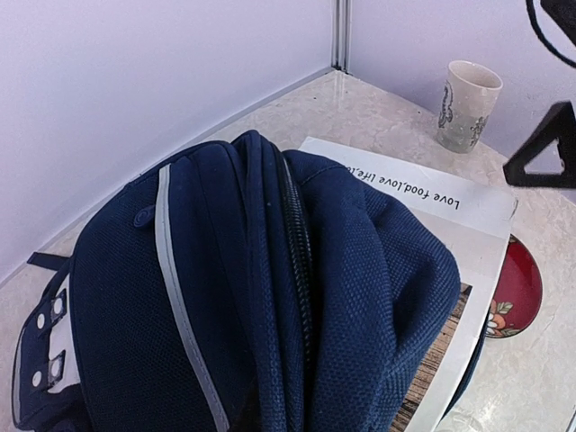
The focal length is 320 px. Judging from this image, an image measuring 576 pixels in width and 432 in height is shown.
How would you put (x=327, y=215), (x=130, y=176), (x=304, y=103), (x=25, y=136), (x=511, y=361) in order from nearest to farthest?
(x=327, y=215)
(x=511, y=361)
(x=25, y=136)
(x=130, y=176)
(x=304, y=103)

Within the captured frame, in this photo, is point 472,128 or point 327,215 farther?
point 472,128

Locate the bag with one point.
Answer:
(252,297)

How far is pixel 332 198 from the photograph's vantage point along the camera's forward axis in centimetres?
9.3

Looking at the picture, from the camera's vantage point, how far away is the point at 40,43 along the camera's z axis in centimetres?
28.1

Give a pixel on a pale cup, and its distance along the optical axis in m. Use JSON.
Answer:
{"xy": [468, 103], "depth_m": 0.412}

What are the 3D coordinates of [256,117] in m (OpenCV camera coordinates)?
(-0.061, -0.185, 0.574)

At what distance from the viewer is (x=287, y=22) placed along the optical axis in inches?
22.03

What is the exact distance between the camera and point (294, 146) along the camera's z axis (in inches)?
20.29

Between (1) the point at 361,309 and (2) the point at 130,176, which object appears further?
(2) the point at 130,176

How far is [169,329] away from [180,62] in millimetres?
479

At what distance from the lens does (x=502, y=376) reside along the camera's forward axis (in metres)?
0.269

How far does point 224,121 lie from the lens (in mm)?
592

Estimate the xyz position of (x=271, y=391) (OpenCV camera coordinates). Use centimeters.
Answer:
(-0.4, 3.8, 6.3)

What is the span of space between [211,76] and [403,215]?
52.5cm

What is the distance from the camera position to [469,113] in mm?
426

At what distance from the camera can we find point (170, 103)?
49.3 cm

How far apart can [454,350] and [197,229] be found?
12.4 cm

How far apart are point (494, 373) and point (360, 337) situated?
0.333m
